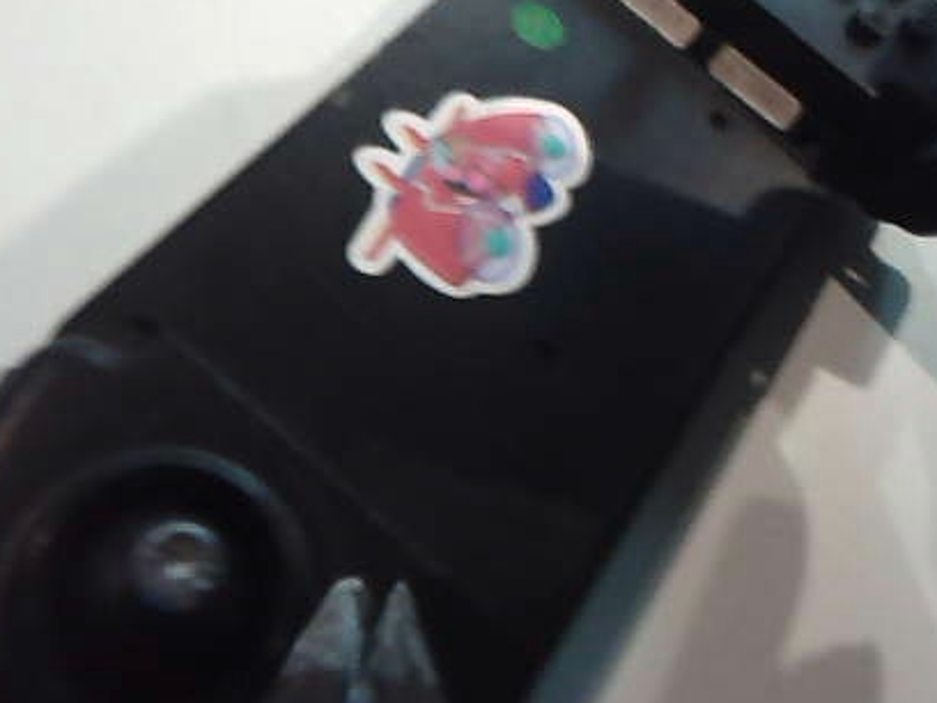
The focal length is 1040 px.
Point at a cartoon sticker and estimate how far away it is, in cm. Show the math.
Pixel: (476, 175)
Edge pixels: (372, 188), (569, 203)
Size in pixels = √((569 - 372)² + (203 - 188)²) = 198 px
True size ≈ 3.4 cm
Distance from the camera = focal length · true size / size in pixels = 1040 · 3.4 / 198 = 17.9 cm
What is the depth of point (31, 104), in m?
0.176
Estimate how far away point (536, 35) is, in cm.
19.3
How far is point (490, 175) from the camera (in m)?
0.174
